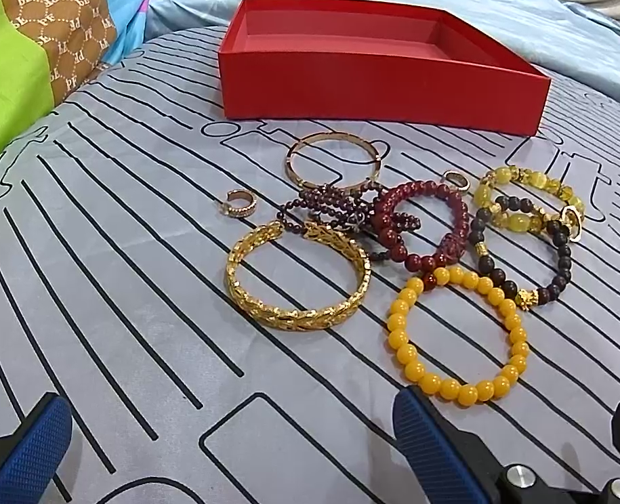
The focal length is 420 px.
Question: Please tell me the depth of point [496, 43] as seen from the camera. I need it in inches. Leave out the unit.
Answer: 12.8

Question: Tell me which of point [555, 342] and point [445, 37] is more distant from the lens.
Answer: point [445, 37]

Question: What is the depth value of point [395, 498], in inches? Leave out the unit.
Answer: 4.4

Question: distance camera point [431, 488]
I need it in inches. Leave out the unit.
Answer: 3.5

